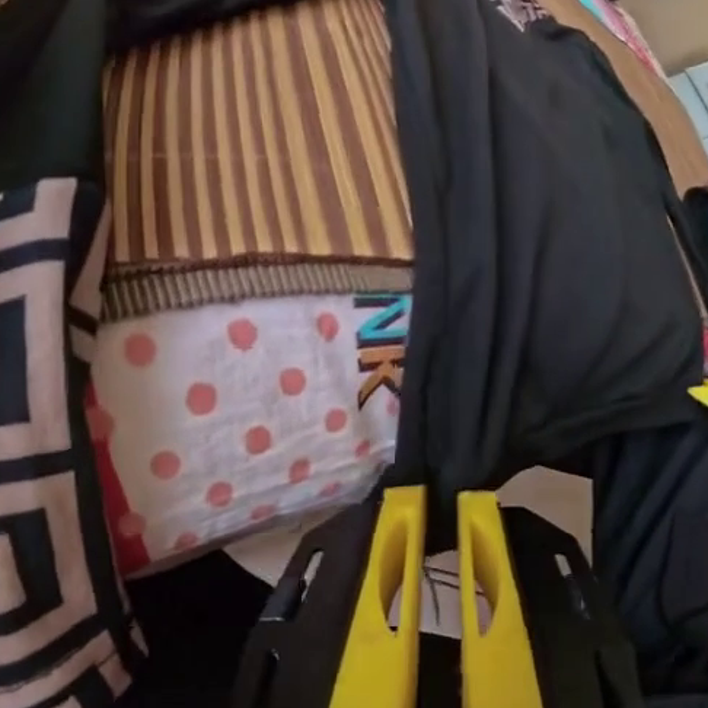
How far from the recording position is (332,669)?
0.06 meters

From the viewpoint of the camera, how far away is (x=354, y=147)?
0.18 m

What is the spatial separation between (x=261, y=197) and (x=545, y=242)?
0.508 ft

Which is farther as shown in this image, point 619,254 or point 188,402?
point 619,254

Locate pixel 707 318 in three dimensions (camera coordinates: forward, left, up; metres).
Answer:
(0.475, -0.501, 0.098)

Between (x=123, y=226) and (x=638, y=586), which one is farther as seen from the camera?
(x=638, y=586)

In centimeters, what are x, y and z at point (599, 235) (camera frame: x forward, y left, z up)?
(25.4, -15.9, 9.3)

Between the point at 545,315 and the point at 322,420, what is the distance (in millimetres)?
142

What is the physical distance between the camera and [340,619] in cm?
7.0

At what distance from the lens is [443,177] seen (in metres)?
0.18

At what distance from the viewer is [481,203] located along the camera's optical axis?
192 millimetres

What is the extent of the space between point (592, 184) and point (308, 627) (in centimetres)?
32.2

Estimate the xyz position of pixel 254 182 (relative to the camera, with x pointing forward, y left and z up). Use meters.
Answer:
(0.148, 0.037, 0.063)

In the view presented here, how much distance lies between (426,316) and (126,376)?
0.363ft

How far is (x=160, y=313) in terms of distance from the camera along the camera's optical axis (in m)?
0.12

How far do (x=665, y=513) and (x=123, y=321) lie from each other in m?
0.56

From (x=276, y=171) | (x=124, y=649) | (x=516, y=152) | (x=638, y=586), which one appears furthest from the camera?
(x=638, y=586)

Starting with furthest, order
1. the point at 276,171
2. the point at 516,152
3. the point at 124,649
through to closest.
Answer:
the point at 516,152 → the point at 276,171 → the point at 124,649

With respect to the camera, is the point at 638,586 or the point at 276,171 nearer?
the point at 276,171

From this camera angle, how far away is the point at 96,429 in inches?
4.23

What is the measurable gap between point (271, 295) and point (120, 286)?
0.05 m

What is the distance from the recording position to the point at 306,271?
148 millimetres

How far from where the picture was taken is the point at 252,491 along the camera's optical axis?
14.4 cm
